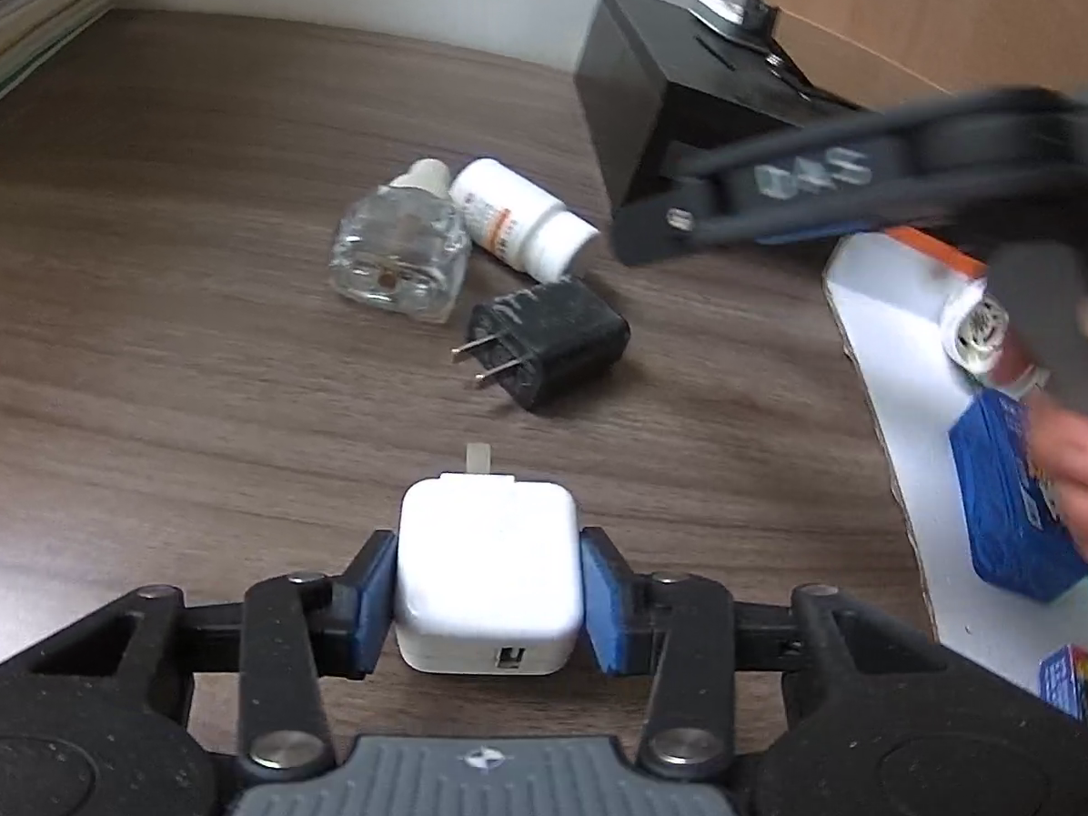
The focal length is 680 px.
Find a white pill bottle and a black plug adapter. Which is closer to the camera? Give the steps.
White pill bottle: pixel (521, 220), depth ≈ 25.0 cm
Black plug adapter: pixel (550, 344), depth ≈ 21.3 cm
Compare the depths: 21.3 < 25.0
Closer to the camera: black plug adapter
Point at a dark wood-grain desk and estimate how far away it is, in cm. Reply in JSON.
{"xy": [83, 362], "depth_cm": 18.9}
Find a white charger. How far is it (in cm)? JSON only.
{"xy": [488, 574], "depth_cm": 13.6}
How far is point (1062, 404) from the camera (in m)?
0.123
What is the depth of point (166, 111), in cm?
30.2
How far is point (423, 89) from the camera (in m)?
0.377
